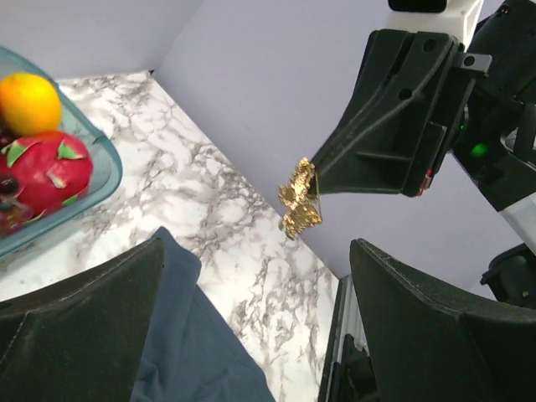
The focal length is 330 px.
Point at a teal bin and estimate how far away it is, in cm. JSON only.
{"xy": [105, 182], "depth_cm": 41.0}
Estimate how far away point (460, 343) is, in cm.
6.5
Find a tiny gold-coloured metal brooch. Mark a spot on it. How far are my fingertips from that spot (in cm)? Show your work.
Where the fingertips would meet: at (256, 246), depth ≈ 14.9 cm
Tiny gold-coloured metal brooch: at (302, 217), depth ≈ 18.0 cm
Ahead = object depth - fingertip depth = 18.0 - 14.9 = 3.1 cm
Right of the fingertips ≈ 2.4 cm
Down from the fingertips ≈ -1.2 cm
Straight-line distance = sqrt(ahead^2 + right^2 + down^2) = sqrt(3.1^2 + 2.4^2 + (-1.2)^2) = 4.1 cm
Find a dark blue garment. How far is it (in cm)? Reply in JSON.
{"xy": [194, 359], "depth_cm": 44.4}
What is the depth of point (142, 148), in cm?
61.3
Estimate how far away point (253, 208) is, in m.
0.77
